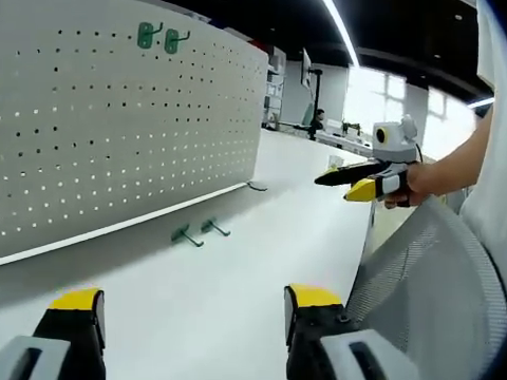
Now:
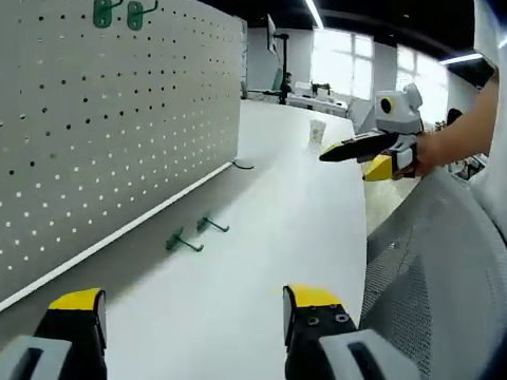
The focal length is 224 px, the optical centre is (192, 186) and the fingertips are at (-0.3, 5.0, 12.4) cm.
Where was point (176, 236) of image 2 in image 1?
[181, 231]
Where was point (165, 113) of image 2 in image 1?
[188, 127]
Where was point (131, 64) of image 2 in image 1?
[164, 82]
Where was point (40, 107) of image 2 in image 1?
[75, 104]
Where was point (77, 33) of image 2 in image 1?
[123, 49]
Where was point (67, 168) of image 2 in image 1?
[88, 157]
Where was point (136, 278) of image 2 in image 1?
[139, 259]
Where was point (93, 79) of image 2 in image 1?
[130, 89]
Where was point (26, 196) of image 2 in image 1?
[49, 173]
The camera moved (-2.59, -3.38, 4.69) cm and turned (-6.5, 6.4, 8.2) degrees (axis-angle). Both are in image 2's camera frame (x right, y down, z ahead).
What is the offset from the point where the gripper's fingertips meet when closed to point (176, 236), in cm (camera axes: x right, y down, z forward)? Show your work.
Match in image 1: (181, 231)
Lens distortion: small
Corrected for the turn = (181, 231) rotated by (6.5, -6.4, -8.2) degrees = (161, 208)
Disparity in y = 208 − 236 = -28 px
Pixels from centre = 208 − 186 = 22 px
Depth = (focal length × move down − pixels from centre × move ahead) ÷ disparity = (224 × (-3.38) − 22 × 4.69) ÷ (-28) = (-757.12 − 103.18) ÷ (-28) = -860.3 ÷ (-28) = 30.7 cm
Right of the camera ≈ -2.3 cm
Down from the camera ≈ 7.0 cm
From the fingertips = (right, down, depth) − fingertips = (-2.3, 7.0, 30.7) − (-0.3, 5.0, 12.4) = (-2.0, 2.0, 18.3) cm
Would the fingertips close on that exact spot? no
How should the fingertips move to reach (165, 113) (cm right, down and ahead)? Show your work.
Match in image 1: (188, 127)
Lens distortion: too large to triangulate
Depth by eye ≈ 33.4 cm
Right of the camera ≈ -4.3 cm
Down from the camera ≈ -11.4 cm
From the fingertips = (right, down, depth) − fingertips = (-4.3, -11.4, 33.4) − (-0.3, 5.0, 12.4) = (-4.0, -16.4, 21.0) cm
Would the fingertips close on that exact spot? no
